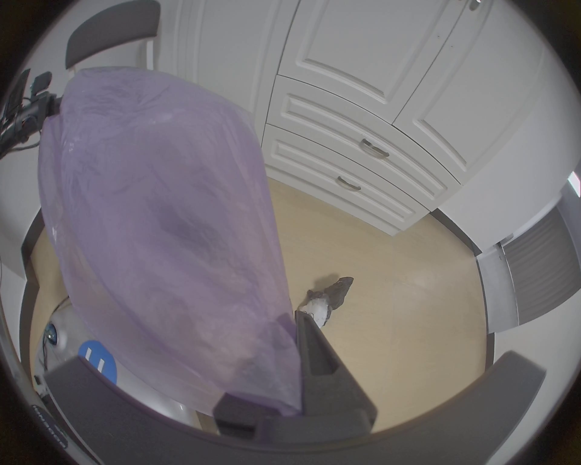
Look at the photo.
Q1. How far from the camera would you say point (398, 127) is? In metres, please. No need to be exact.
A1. 0.38 metres

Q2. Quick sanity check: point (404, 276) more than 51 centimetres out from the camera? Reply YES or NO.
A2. YES

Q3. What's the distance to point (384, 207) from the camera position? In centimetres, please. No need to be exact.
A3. 65 centimetres

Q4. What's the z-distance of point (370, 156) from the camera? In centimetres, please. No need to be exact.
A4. 50 centimetres

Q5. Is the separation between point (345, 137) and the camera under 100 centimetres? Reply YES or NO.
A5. YES

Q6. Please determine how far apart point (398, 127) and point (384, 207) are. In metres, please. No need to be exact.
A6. 0.36 metres

